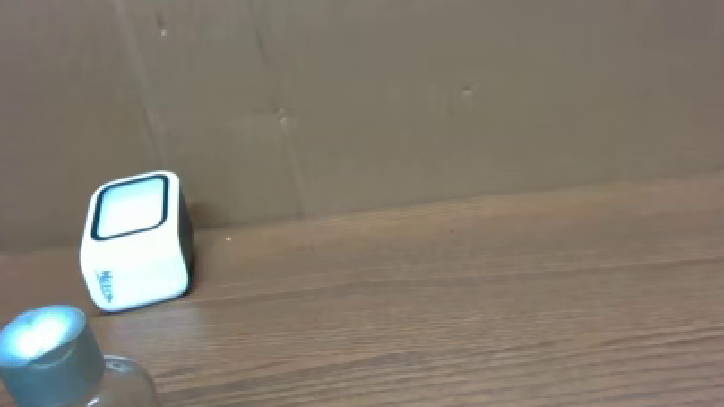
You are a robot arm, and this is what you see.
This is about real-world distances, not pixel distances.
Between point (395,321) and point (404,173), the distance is 220 millimeters.
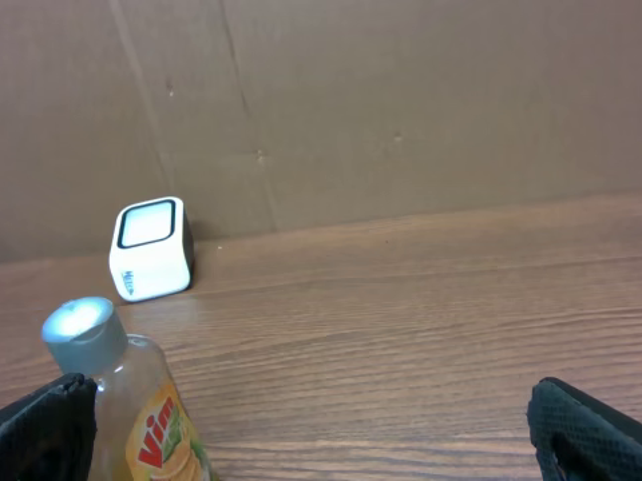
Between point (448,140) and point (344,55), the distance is 173 millimeters.
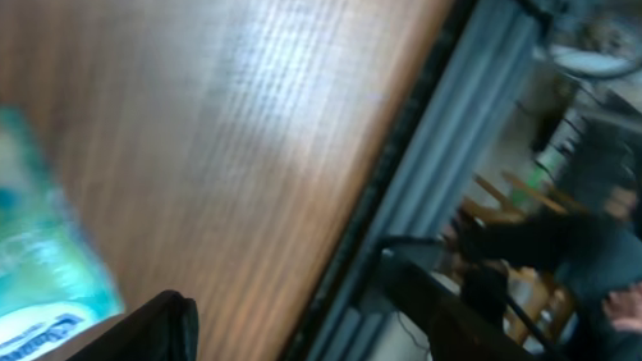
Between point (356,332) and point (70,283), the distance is 160 millimeters.
